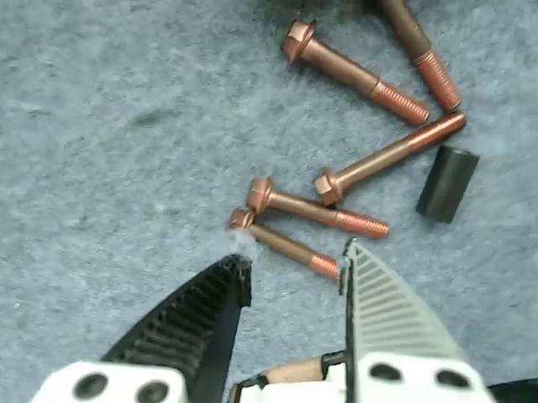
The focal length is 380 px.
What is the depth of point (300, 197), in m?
0.189
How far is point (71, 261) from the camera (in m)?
0.213
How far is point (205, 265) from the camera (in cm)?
21.0
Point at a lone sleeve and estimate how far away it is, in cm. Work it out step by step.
Location: (448, 182)
Opposite edges: (432, 220), (460, 149)
Span in the image = √((460 - 432)² + (220 - 149)²) = 76 px
Physical span ≈ 3.5 cm
Depth = focal length × physical span / span in the image = 380 × 3.5 / 76 = 17.5 cm
